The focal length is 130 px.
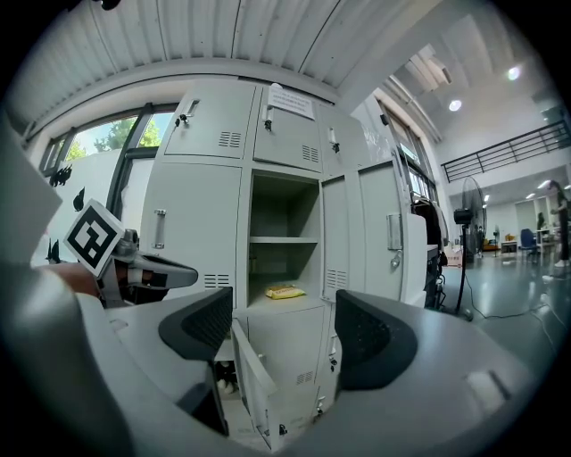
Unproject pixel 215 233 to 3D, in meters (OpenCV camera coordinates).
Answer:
(-0.186, 0.024, 0.342)

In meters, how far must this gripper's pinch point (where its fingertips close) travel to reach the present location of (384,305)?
0.080

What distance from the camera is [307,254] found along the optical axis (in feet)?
1.868

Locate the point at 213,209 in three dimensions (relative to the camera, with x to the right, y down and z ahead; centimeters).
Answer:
(-19.5, -4.3, 34.6)

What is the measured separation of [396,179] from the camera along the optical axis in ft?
0.922

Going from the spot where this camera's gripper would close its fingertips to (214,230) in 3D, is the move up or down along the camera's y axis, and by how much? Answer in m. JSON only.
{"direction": "up", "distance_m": 0.037}

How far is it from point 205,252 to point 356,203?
0.444 m

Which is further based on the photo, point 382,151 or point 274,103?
point 382,151

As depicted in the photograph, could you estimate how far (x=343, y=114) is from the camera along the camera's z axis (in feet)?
1.916

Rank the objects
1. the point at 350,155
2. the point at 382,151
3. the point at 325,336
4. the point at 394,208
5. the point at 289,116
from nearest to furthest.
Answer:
the point at 394,208, the point at 325,336, the point at 289,116, the point at 350,155, the point at 382,151

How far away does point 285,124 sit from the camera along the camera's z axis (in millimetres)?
443

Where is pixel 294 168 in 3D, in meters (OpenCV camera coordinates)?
(0.037, -0.194, 0.441)

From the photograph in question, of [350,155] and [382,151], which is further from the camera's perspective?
[382,151]

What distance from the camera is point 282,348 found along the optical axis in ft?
1.158

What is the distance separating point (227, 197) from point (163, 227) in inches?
7.76

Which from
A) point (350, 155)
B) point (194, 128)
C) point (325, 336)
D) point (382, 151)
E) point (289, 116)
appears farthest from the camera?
point (382, 151)

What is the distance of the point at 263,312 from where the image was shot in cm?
35.4

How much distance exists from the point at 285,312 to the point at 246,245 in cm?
23.8

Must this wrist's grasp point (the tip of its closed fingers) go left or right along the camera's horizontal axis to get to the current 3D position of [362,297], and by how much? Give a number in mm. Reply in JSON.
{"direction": "right", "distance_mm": 56}

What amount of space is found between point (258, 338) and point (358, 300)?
42.3cm

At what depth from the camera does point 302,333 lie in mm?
380

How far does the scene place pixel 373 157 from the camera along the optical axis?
0.661 m

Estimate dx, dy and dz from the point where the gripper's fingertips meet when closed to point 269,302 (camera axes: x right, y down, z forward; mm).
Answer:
(-39, 195, 290)

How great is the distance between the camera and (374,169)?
329mm

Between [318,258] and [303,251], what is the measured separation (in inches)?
5.05

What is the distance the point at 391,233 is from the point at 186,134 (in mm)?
673

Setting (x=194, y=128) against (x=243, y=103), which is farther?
(x=243, y=103)
